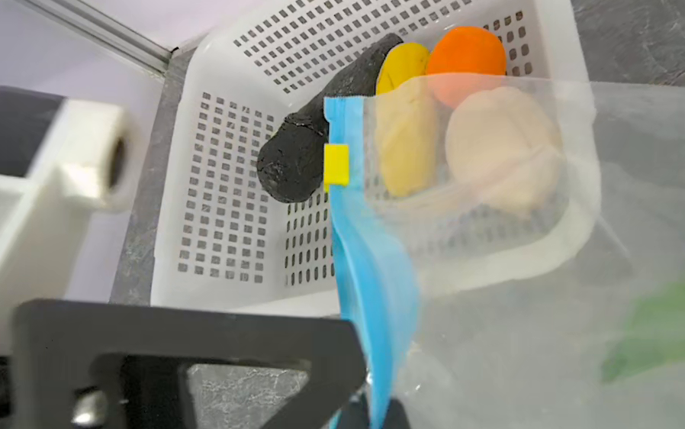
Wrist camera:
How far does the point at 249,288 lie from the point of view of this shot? Roughly 47.4 centimetres from the viewpoint.
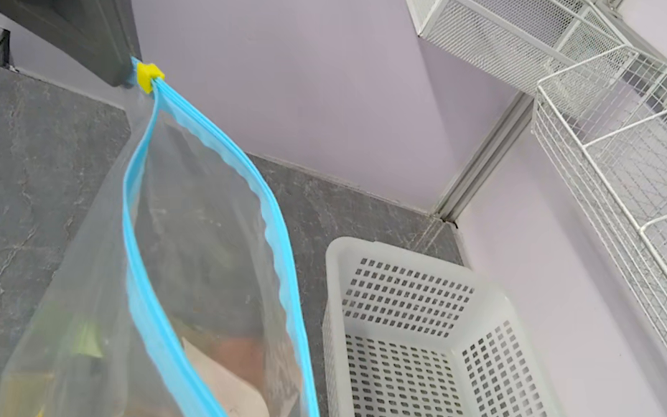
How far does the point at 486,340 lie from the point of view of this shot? Roughly 59.0 centimetres from the viewpoint.
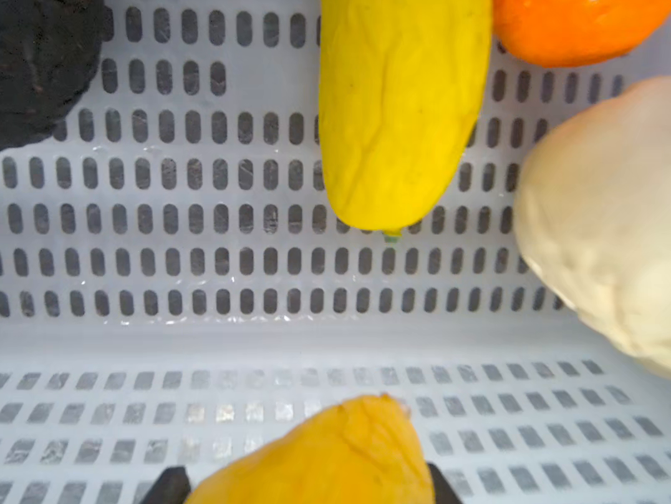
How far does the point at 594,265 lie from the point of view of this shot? Roughly 12.1 centimetres from the viewpoint.
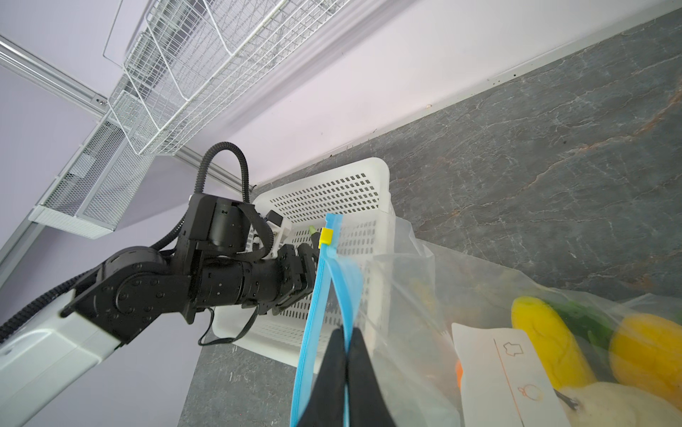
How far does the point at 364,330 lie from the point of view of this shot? Roughly 24.3 centimetres from the viewpoint.
